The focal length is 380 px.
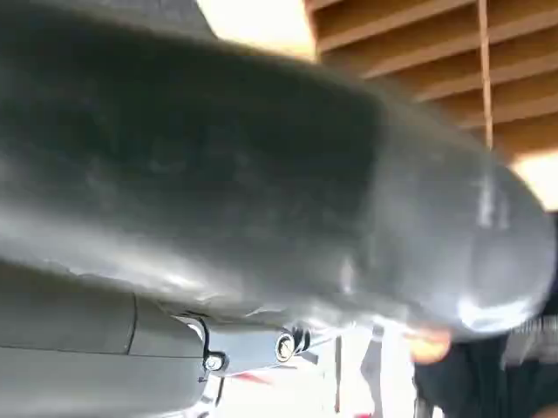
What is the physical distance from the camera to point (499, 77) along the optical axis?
243mm

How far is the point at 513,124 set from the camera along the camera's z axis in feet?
0.882

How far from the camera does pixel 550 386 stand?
2.268 feet

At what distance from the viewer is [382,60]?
261 millimetres

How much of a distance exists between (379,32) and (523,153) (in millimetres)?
126

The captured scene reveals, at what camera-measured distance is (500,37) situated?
232mm

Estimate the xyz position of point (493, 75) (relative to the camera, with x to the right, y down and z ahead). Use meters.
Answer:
(0.132, -0.083, 0.244)

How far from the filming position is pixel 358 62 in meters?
0.268

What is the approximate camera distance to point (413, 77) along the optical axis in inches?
10.49

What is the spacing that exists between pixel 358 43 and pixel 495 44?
8.3 centimetres

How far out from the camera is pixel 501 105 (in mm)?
255

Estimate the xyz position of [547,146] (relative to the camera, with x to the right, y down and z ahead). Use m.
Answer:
(0.174, -0.041, 0.260)

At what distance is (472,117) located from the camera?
0.263m

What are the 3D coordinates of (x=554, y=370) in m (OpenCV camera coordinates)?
(0.480, 0.283, 0.696)
